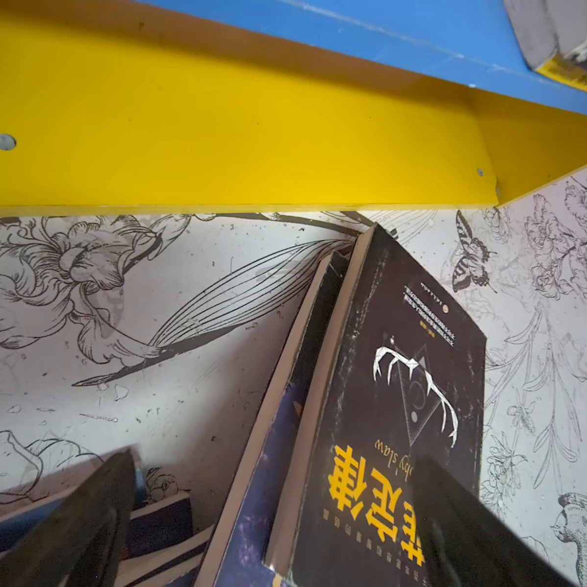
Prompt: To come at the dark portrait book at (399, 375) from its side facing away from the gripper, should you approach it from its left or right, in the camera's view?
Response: Right

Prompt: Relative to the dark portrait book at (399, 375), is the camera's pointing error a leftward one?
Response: Yes

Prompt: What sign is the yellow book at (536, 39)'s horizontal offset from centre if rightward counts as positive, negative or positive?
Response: Positive

